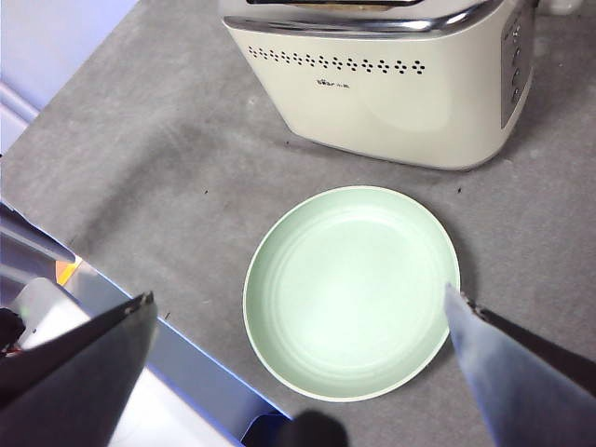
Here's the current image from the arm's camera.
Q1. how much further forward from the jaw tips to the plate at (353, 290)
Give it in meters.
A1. 0.226 m.

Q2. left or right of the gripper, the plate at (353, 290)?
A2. Right.

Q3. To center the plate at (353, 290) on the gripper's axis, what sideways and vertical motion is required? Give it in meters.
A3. Right 0.045 m, down 0.128 m.

